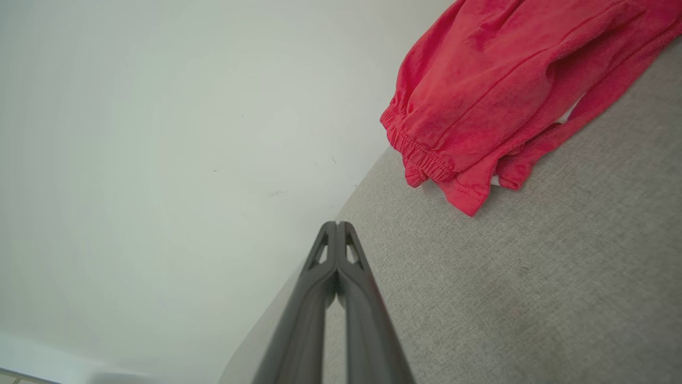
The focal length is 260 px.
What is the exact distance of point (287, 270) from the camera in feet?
2.659

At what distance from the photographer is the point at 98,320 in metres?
0.848

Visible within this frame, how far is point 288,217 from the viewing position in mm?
726

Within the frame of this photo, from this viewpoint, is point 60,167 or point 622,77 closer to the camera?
point 622,77

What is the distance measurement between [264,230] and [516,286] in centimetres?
67.5

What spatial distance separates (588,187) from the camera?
133 millimetres

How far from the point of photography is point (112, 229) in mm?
696

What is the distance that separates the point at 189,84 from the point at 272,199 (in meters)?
0.323

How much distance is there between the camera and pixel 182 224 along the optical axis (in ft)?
2.326

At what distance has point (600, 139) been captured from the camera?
5.45 inches

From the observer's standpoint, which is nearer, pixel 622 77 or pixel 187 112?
pixel 622 77

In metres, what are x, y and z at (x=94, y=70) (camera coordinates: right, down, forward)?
(-0.515, -0.260, 0.521)

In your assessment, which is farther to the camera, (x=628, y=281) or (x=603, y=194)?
(x=603, y=194)

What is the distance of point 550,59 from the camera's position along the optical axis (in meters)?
0.127

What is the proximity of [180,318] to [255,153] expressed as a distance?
66.3 centimetres

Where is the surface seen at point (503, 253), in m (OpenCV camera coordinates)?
(0.099, 0.036, 0.156)

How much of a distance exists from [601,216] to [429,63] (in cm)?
16.8

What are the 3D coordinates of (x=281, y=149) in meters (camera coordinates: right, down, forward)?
(-0.141, -0.108, 0.634)

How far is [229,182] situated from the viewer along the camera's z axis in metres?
0.663

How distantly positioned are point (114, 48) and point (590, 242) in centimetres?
76.6

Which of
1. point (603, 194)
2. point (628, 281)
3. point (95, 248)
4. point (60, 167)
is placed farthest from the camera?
point (95, 248)

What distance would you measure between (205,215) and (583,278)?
29.73 inches

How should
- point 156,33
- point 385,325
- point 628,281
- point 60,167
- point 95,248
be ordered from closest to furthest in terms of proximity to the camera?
point 385,325 < point 628,281 < point 156,33 < point 60,167 < point 95,248
